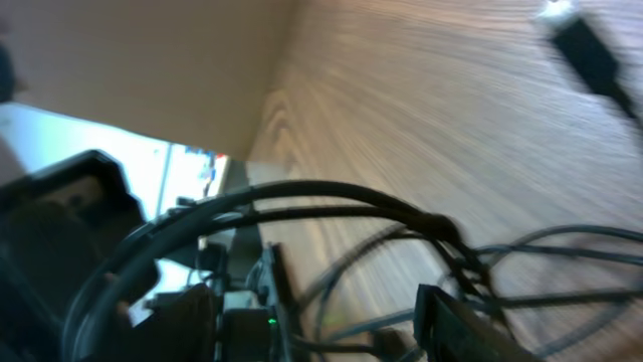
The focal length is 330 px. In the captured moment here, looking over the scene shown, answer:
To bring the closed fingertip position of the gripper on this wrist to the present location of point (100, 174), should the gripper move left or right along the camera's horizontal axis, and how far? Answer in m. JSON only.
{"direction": "left", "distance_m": 0.083}

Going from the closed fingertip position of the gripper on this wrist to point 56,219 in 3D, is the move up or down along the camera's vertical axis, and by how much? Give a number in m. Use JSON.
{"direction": "up", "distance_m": 0.023}

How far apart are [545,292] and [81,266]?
0.639 ft

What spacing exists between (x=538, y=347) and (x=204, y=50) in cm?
75.1

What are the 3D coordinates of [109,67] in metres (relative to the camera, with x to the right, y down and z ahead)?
(-0.439, -0.236, 0.678)

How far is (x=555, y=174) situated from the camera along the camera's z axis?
0.541 ft

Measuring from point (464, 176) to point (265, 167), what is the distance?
0.50 metres

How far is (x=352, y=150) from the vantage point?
14.23 inches

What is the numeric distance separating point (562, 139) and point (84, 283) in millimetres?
211

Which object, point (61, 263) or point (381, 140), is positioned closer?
point (61, 263)

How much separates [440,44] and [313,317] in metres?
0.31

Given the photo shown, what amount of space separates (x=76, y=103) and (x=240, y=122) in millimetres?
347

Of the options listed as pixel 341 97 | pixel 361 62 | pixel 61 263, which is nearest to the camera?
pixel 61 263

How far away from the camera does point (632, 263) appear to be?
5.22 inches

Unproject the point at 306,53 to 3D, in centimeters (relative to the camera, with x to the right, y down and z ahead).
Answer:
(-2.0, -21.8, 56.2)

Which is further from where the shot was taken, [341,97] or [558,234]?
[341,97]

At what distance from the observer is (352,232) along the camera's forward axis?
33.1 cm

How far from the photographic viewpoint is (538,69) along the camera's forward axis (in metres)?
0.18

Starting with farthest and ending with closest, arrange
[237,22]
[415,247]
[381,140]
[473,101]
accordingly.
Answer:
1. [237,22]
2. [381,140]
3. [415,247]
4. [473,101]

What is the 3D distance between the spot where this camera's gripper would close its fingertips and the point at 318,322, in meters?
0.29

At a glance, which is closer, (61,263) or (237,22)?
(61,263)

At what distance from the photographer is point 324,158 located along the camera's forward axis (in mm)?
425

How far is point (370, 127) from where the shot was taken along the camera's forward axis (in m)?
0.34

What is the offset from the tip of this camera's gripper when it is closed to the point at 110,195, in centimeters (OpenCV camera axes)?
(-8.4, -2.9, 3.6)

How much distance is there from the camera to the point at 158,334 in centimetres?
6.5

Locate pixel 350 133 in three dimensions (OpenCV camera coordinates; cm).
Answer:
(3.6, -5.3, 37.1)

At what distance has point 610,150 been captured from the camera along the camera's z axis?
0.15 meters
